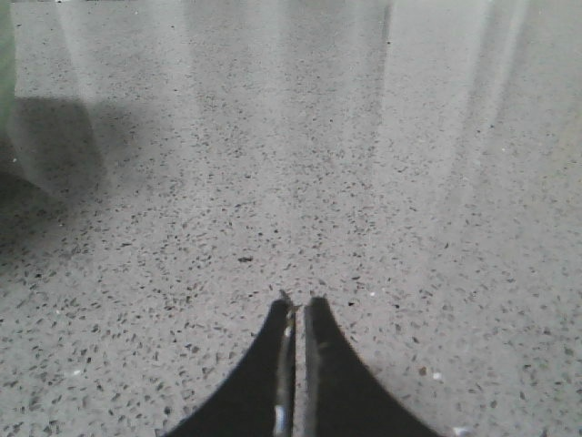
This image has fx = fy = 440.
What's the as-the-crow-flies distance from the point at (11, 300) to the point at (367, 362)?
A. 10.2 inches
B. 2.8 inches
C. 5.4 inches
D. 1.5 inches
C
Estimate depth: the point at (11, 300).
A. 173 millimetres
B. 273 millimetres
A
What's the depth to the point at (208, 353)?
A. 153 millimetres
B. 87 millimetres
A
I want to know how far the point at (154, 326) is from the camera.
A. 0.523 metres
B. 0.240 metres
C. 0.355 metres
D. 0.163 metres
D
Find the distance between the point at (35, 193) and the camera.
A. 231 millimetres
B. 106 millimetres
A
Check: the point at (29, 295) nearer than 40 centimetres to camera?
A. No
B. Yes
B
